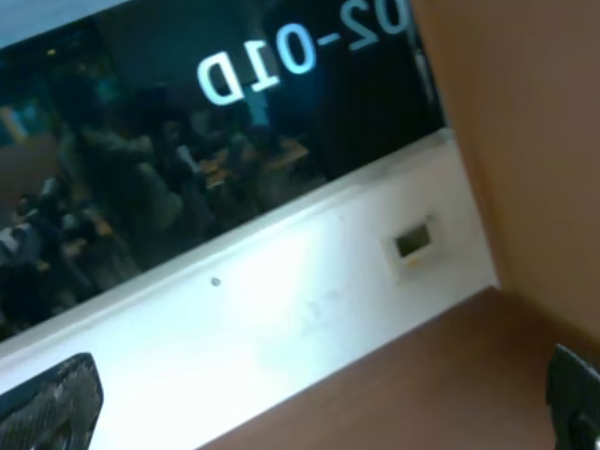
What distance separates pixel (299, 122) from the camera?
Approx. 84.3 cm

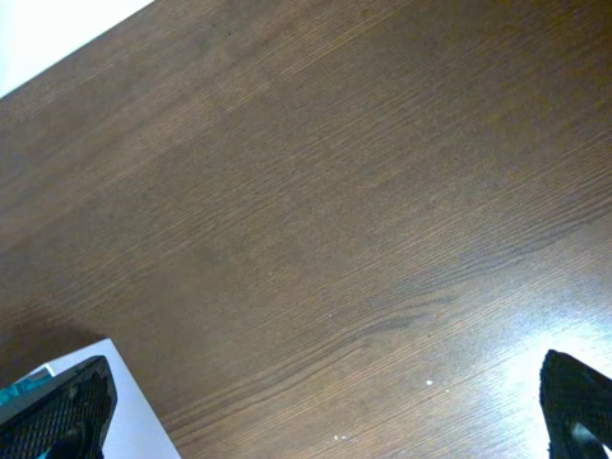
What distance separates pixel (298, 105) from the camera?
Approx. 41.8 cm

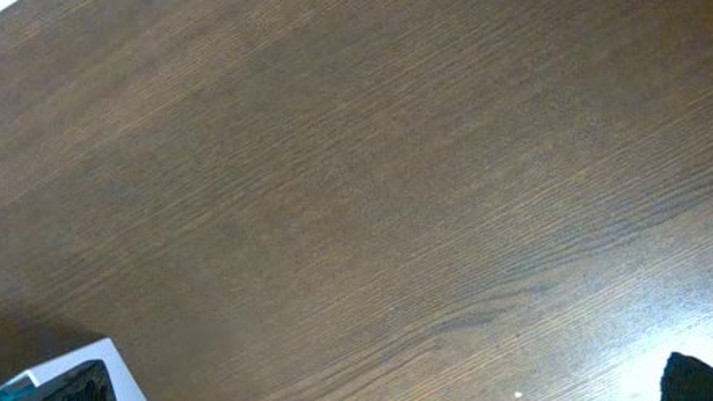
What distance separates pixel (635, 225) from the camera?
Approx. 39.2 cm

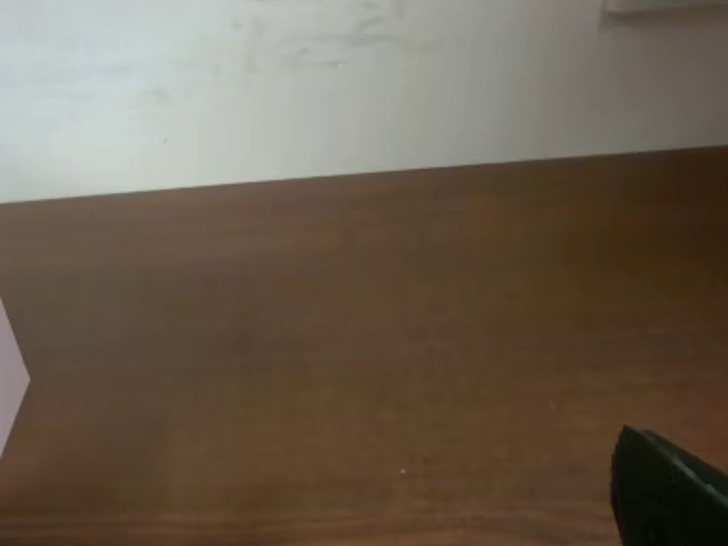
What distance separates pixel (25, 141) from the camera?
Approx. 55.5 cm

